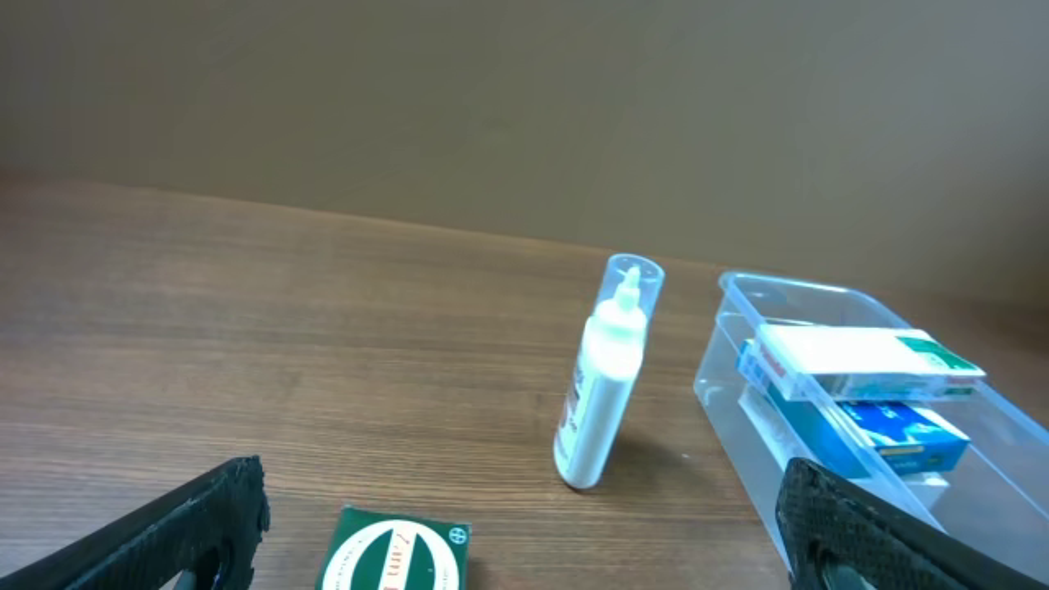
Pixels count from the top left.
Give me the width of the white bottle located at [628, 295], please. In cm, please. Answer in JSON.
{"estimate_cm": 3.1}

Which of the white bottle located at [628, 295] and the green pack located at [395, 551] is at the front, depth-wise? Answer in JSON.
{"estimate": "green pack"}

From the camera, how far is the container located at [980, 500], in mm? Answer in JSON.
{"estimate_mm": 316}

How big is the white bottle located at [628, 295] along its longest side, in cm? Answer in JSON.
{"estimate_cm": 13.9}

